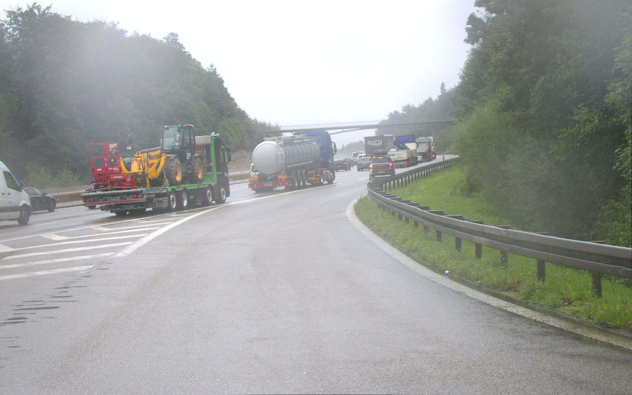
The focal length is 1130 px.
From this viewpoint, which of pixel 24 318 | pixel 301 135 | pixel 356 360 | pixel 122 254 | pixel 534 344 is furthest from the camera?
pixel 301 135

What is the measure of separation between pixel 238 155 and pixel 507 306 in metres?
40.7

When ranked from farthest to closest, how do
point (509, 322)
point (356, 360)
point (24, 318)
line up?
point (24, 318)
point (509, 322)
point (356, 360)

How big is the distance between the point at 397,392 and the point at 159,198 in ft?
124

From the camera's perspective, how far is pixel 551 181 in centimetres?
2816

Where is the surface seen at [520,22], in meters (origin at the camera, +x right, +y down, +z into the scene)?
(5.48, -4.50, 29.92)

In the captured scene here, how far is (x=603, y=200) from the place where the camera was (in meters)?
28.9

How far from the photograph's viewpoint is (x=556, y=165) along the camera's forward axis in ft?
88.1

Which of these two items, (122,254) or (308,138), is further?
(308,138)

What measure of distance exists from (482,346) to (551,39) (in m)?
20.7

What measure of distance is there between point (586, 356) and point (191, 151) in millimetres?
39105

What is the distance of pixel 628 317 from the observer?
10.7 meters

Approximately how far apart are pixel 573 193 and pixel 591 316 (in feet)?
56.3

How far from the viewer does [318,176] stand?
243 ft

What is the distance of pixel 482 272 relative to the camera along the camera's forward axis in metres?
16.0

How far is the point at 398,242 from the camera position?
23942 mm

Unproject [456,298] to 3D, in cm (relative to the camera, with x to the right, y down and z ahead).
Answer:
(174, 127, 1377)

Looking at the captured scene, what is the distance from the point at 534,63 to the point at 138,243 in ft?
39.2

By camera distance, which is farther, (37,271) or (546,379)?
(37,271)

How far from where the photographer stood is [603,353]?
938 centimetres

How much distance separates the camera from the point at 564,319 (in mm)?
12107

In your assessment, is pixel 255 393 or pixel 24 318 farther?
pixel 24 318

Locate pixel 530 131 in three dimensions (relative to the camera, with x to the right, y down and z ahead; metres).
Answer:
(7.19, -2.05, 37.51)
